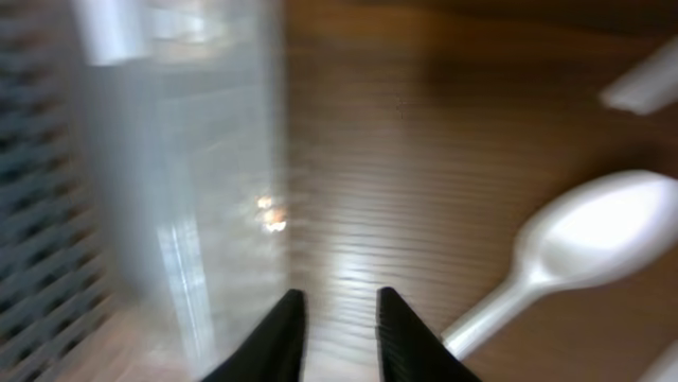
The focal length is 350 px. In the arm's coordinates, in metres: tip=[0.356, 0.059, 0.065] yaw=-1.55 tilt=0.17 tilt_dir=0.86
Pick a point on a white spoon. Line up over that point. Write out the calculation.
White spoon: pixel (604, 229)
Going straight down, the gripper lands at: (357, 211)
Offset right in the picture ≈ 0.112 m
Offset up in the picture ≈ -0.001 m
Picture right, in the arm's axes = (cos(yaw), sin(yaw)) = (cos(-1.55), sin(-1.55)) = (0.021, -1.000)
Picture up, in the arm's axes = (-sin(yaw), cos(yaw)) = (1.000, 0.021)
Move = offset right * picture right + offset up * picture up = 0.112 * (0.021, -1.000) + (-0.001) * (1.000, 0.021) = (0.001, -0.112) m
Goal = tip + move = (0.356, 0.059) + (0.001, -0.112) = (0.357, -0.053) m
Length of the move = sqrt(0.001^2 + (-0.112)^2) = 0.112 m
Lined up already (within 0.02 m)? 0.112 >= 0.02, so no
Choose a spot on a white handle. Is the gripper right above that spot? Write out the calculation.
White handle: pixel (474, 328)
Going straight down, the gripper lands at: (357, 211)
Offset right in the picture ≈ 0.064 m
Offset up in the picture ≈ -0.063 m
Picture right, in the arm's axes = (cos(yaw), sin(yaw)) = (cos(-1.55), sin(-1.55)) = (0.021, -1.000)
Picture up, in the arm's axes = (-sin(yaw), cos(yaw)) = (1.000, 0.021)
Move = offset right * picture right + offset up * picture up = 0.064 * (0.021, -1.000) + (-0.063) * (1.000, 0.021) = (-0.062, -0.065) m
Goal = tip + move = (0.356, 0.059) + (-0.062, -0.065) = (0.294, -0.006) m
Length of the move = sqrt((-0.062)^2 + (-0.065)^2) = 0.090 m
Lined up (within 0.02 m)? 0.090 >= 0.02, so no
